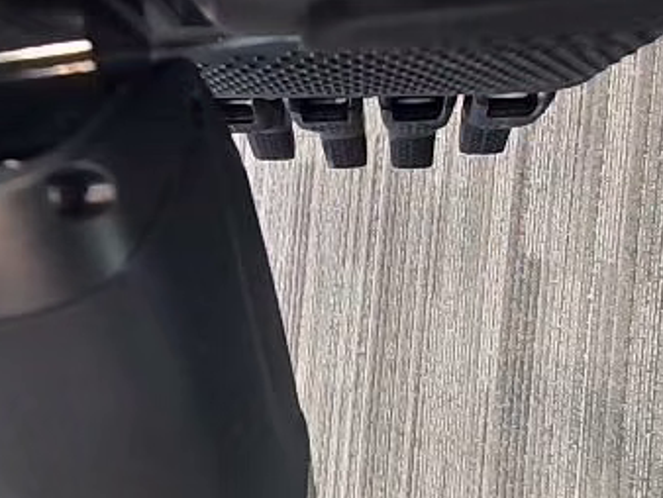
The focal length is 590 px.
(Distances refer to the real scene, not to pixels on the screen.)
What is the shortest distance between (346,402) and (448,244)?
0.715ft

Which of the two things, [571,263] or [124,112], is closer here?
[124,112]

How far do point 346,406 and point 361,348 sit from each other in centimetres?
7.1

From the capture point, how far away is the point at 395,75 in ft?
0.261

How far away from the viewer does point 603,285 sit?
0.574 meters

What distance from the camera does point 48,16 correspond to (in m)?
0.049

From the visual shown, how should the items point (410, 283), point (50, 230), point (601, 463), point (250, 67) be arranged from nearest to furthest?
point (50, 230) → point (250, 67) → point (601, 463) → point (410, 283)

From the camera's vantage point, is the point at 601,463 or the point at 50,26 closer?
the point at 50,26

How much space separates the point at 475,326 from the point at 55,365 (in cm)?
61.0

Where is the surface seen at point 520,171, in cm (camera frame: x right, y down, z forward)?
(20.0, -8.1, 61.5)

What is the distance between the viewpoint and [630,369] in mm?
559

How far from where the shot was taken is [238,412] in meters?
0.061

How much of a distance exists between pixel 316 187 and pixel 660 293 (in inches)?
15.20

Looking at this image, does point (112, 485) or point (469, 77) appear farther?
point (469, 77)

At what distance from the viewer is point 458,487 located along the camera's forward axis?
624 mm

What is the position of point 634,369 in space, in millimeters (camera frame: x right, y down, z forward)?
(290, 116, 558)

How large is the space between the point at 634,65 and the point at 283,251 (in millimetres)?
432

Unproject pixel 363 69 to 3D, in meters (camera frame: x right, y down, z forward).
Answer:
(0.004, -0.023, 0.076)

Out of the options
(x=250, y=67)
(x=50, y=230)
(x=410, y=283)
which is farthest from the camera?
(x=410, y=283)

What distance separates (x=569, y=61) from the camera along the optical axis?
0.077 metres

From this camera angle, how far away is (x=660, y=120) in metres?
0.559

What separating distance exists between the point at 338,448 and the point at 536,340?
0.258 metres

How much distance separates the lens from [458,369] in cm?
63.2
